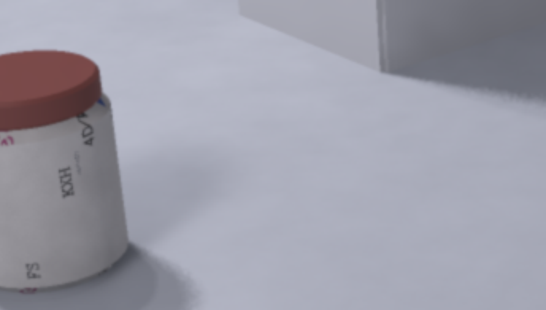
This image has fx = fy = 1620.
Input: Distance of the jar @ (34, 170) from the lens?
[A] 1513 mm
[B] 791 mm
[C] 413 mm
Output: [B]
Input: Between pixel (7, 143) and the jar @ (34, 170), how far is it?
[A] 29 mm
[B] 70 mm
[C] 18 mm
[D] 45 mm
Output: [C]
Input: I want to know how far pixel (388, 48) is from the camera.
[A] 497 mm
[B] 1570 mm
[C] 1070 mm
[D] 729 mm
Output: [C]
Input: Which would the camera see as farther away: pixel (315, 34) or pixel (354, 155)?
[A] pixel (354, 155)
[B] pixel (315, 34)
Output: [B]
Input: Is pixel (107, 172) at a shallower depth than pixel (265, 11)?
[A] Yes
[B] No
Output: [A]
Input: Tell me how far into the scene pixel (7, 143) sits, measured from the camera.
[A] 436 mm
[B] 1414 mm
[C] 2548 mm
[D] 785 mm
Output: [D]
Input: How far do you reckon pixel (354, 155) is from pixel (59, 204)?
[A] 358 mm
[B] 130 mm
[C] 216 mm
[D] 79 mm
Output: [C]
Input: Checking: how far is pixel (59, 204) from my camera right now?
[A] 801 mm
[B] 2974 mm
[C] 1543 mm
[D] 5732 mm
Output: [A]
